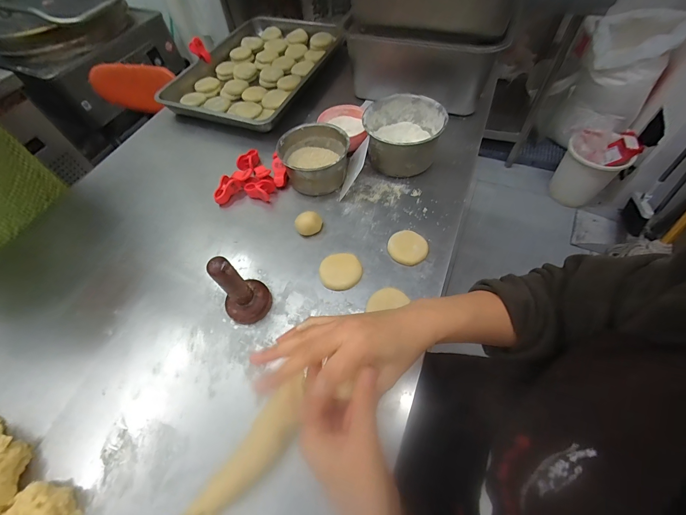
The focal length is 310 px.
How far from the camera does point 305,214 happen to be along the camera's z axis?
53.9cm

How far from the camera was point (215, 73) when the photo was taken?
0.857 m

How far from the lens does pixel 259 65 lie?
2.816ft

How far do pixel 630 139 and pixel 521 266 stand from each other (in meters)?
0.762

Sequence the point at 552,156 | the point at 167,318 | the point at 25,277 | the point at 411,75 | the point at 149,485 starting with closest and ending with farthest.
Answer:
the point at 149,485 → the point at 167,318 → the point at 25,277 → the point at 411,75 → the point at 552,156

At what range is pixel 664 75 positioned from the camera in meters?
1.469

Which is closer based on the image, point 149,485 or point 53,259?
point 149,485

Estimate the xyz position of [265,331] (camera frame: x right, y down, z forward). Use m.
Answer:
(-0.117, 0.111, 0.465)

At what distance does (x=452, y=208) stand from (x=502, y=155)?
1441mm

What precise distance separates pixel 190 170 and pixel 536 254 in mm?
1583

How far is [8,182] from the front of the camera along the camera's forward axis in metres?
0.593

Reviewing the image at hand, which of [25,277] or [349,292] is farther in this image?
[25,277]

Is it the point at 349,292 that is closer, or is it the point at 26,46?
the point at 349,292

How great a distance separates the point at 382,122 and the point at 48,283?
0.698 meters

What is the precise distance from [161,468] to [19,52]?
5.443 feet

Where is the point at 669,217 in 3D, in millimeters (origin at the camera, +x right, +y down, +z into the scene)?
(1461, -179, 1383)

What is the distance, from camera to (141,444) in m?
0.393

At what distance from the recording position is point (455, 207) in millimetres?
578

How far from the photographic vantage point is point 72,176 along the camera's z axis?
127.2 cm

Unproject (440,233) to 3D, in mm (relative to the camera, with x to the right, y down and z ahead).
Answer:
(170, -41, 536)

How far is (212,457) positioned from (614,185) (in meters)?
1.908

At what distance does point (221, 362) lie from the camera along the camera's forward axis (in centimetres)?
44.2

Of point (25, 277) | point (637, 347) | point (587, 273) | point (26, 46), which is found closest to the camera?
point (637, 347)
